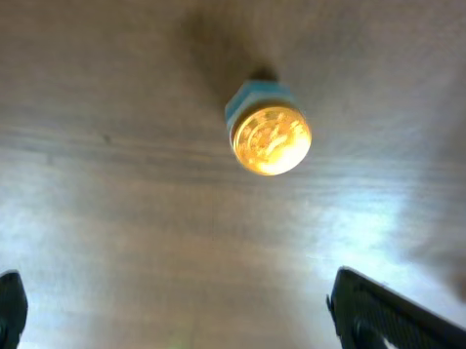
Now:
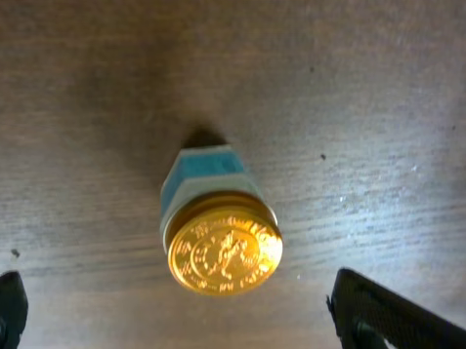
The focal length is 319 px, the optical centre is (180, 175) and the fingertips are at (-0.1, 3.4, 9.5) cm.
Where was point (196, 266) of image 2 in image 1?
[251, 146]
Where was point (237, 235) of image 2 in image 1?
[283, 127]
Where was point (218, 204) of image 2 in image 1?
[274, 104]
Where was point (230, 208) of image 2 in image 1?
[282, 106]
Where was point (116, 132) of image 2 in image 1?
[205, 59]
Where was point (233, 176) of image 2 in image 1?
[284, 95]
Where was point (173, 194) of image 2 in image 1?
[240, 103]
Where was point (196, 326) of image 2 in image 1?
[220, 228]
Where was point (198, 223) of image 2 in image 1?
[260, 113]
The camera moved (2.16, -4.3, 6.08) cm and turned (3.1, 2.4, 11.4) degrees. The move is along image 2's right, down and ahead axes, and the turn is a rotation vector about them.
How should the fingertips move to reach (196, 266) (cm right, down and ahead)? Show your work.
In image 1: (251, 146)
Lens distortion: small
With the camera's turn undone = (251, 146) rotated by (-3.1, -2.4, -11.4) degrees = (232, 151)
Shift in y = 151 - 266 = -115 px
Pixels from centre = 151 - 175 = -24 px
Depth = (focal length * move down - pixels from centre * move ahead) / shift = (319 * (-4.3) - (-24) * 6.08) / (-115) = (-1371.7 - (-145.92)) / (-115) = -1225.78 / (-115) = 10.7 cm
Right of the camera = (x - centre x) * depth / focal length = (196 - 180) * 10.7 / 319 = 0.5 cm
Down from the camera = (y - centre y) * depth / focal length = (266 - 175) * 10.7 / 319 = 3.1 cm
From the fingertips = (right, down, depth) - fingertips = (0.5, 3.1, 10.7) - (-0.1, 3.4, 9.5) = (0.6, -0.3, 1.2) cm
Is that point where the fingertips would close? maybe
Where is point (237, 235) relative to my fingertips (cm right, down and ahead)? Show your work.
In image 1: (283, 127)
Lens distortion: small
With the camera's turn undone = (283, 127) rotated by (-3.1, -2.4, -11.4) degrees = (258, 127)
Shift in y = 127 - 235 = -108 px
Pixels from centre = 127 - 175 = -48 px
Depth = (focal length * move down - pixels from centre * move ahead) / shift = (319 * (-4.3) - (-48) * 6.08) / (-108) = (-1371.7 - (-291.84)) / (-108) = -1079.86 / (-108) = 10.0 cm
Right of the camera = (x - centre x) * depth / focal length = (237 - 180) * 10.0 / 319 = 1.8 cm
Down from the camera = (y - centre y) * depth / focal length = (235 - 175) * 10.0 / 319 = 1.9 cm
From the fingertips = (right, down, depth) - fingertips = (1.8, 1.9, 10.0) - (-0.1, 3.4, 9.5) = (1.9, -1.5, 0.5) cm
Is that point where the fingertips would close? maybe
